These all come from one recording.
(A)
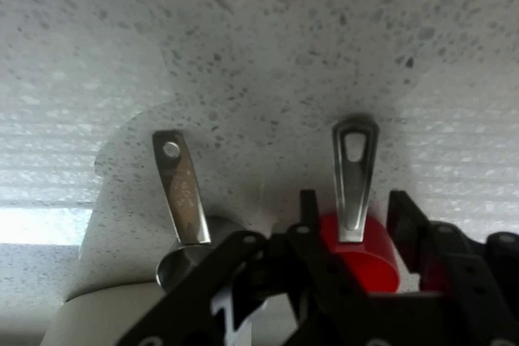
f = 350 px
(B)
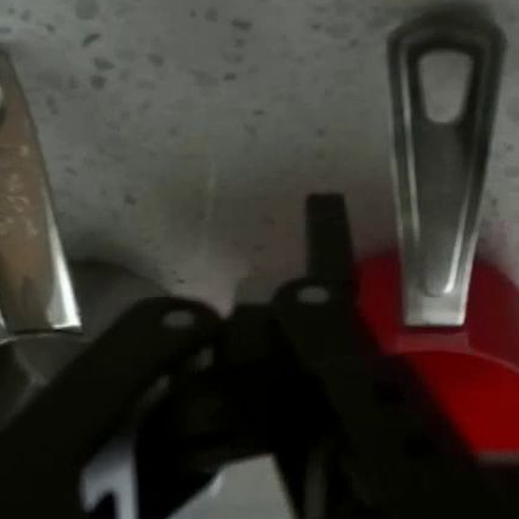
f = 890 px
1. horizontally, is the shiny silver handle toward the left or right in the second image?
Right
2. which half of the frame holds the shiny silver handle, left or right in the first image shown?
Right
